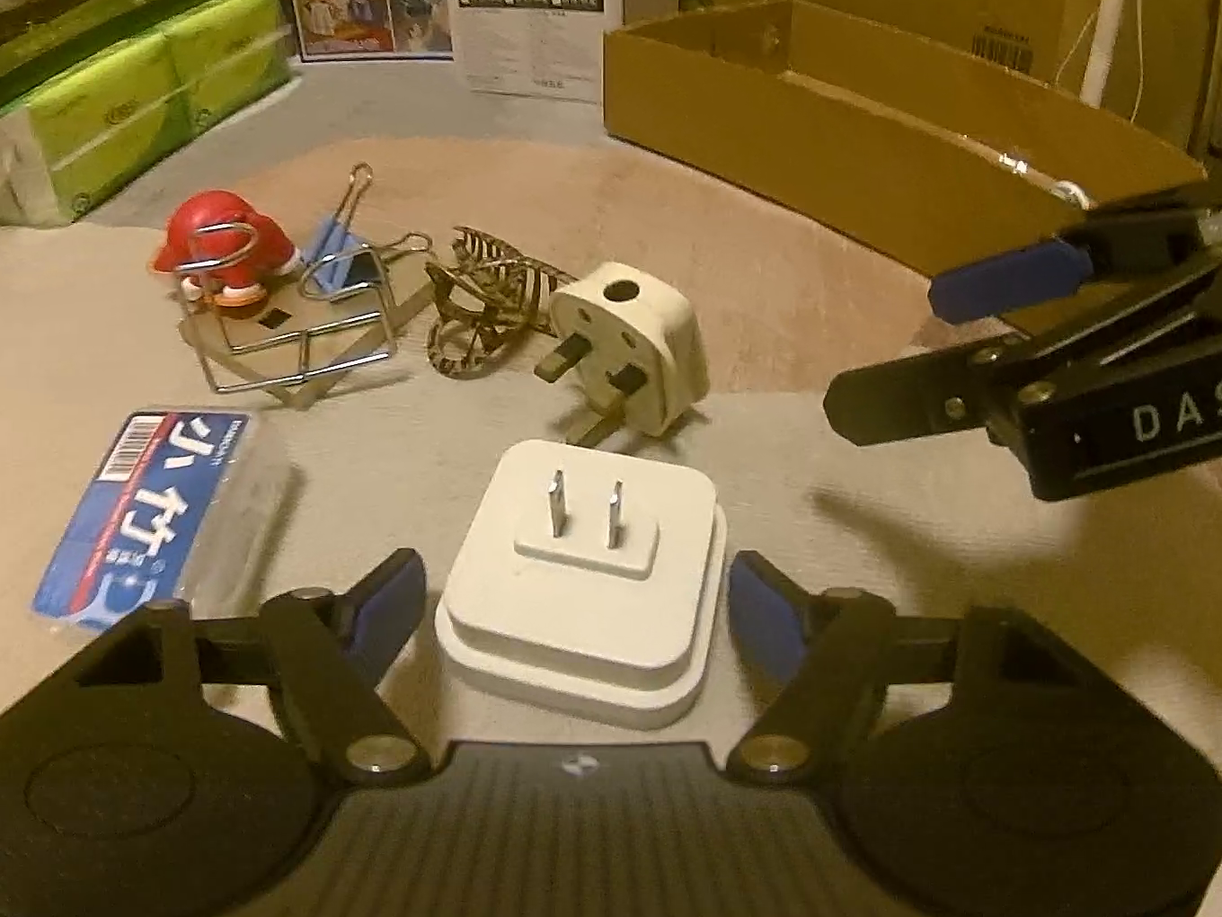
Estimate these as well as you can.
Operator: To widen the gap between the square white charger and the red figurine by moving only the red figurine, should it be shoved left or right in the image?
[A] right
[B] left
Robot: [B] left
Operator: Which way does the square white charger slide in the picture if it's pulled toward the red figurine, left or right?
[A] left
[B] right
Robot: [A] left
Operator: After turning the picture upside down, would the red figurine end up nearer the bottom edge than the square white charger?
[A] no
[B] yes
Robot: [B] yes
